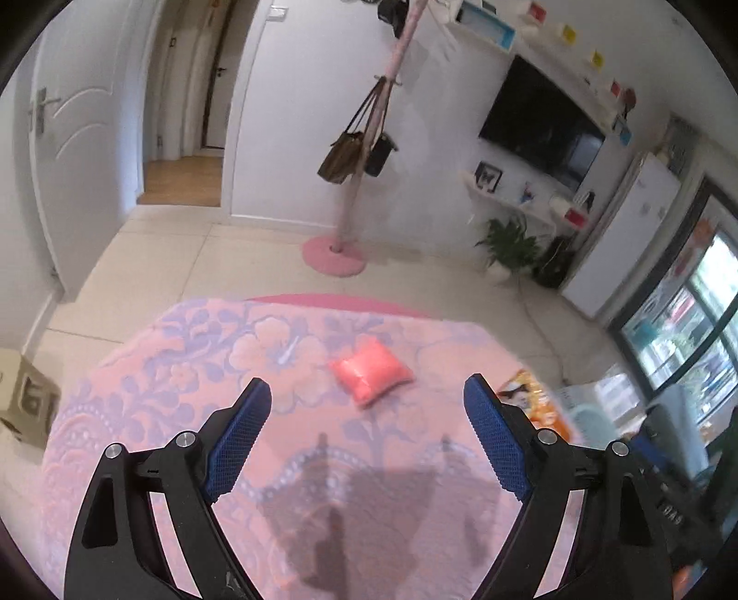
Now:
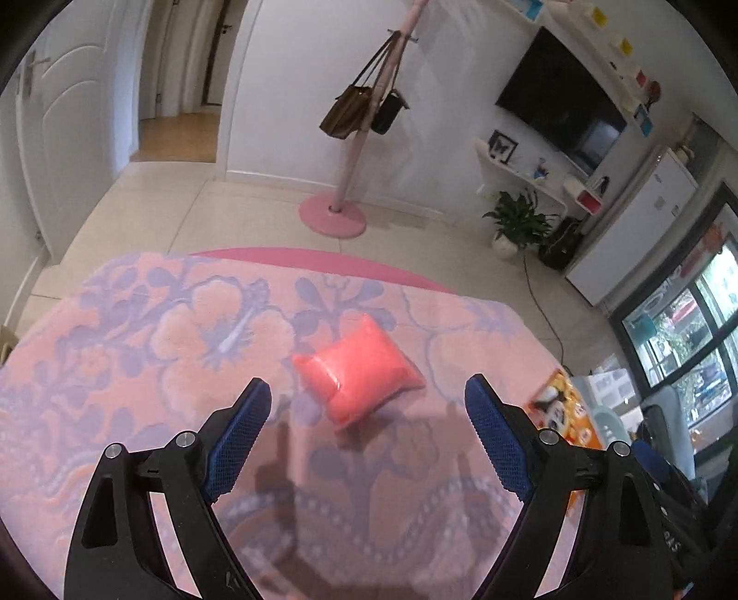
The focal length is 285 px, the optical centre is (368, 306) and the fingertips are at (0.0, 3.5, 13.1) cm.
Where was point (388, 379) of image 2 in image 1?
[390, 374]
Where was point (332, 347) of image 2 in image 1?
[353, 357]
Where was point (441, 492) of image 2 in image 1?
[431, 451]
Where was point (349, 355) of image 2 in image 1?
[364, 360]
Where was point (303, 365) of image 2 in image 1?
[335, 368]
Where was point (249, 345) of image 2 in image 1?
[298, 358]
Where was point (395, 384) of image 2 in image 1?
[395, 378]
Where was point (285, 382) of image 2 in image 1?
[323, 380]
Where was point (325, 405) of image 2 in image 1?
[352, 391]
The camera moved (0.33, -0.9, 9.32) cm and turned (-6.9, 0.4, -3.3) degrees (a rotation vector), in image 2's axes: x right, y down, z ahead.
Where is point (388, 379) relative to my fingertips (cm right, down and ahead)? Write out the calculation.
In image 1: (390, 374)
Lens distortion: small
Corrected for the turn = (390, 374) rotated by (6.9, -0.4, 3.3) degrees = (385, 340)
Disparity in y = 340 - 379 = -39 px
Pixels from centre = 340 - 306 = 34 px
Depth = (focal length × move down - pixels from centre × move ahead) / disparity = (285 × (-0.9) - 34 × 9.32) / (-39) = (-256.5 - 316.88) / (-39) = -573.38 / (-39) = 14.7 cm
Right of the camera ≈ 1.1 cm
Down from the camera ≈ 3.9 cm
From the fingertips = (right, down, depth) - fingertips = (1.1, 3.9, 14.7) - (0.0, 3.5, 13.1) = (1.1, 0.4, 1.6) cm
Would the fingertips close on that exact spot? maybe
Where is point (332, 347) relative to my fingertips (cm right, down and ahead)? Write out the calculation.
In image 1: (353, 357)
Lens distortion: small
Corrected for the turn = (353, 357) rotated by (6.9, -0.4, 3.3) degrees = (349, 321)
Disparity in y = 321 - 347 = -26 px
Pixels from centre = 321 - 306 = 15 px
Depth = (focal length × move down - pixels from centre × move ahead) / disparity = (285 × (-0.9) - 15 × 9.32) / (-26) = (-256.5 - 139.8) / (-26) = -396.3 / (-26) = 15.2 cm
Right of the camera = (x - centre x) × depth / focal length = (332 - 368) × 15.2 / 285 = -1.9 cm
Down from the camera = (y - centre y) × depth / focal length = (347 - 306) × 15.2 / 285 = 2.2 cm
From the fingertips = (right, down, depth) - fingertips = (-1.9, 2.2, 15.2) - (0.0, 3.5, 13.1) = (-1.9, -1.3, 2.1) cm
Would the fingertips close on that exact spot? no
